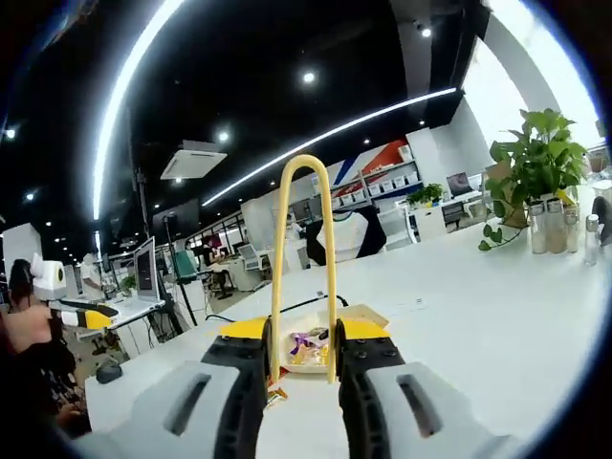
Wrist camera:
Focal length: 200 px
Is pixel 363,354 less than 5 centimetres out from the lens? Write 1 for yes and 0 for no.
0
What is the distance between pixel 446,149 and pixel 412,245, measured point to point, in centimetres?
Roughly 435.9 centimetres in a straight line.
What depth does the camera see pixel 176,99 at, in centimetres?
Around 179.7 centimetres.
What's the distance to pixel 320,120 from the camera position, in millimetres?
About 3434 millimetres from the camera.
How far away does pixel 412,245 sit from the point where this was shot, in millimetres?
Its depth is about 872 millimetres.
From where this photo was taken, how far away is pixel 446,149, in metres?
Estimated at 3.585 metres.
